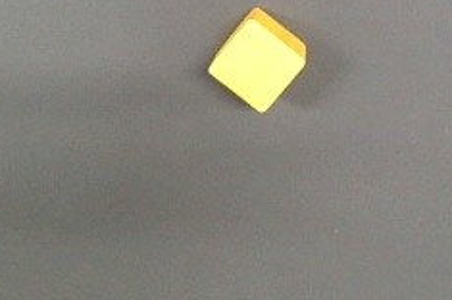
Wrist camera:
Query: How far should the jaws open to grab the yellow block at (260, 58) in centimetres?
Result: 5.1
Query: How far is the yellow block at (260, 58) from me, looking through this camera in centimetres?
Result: 51.2
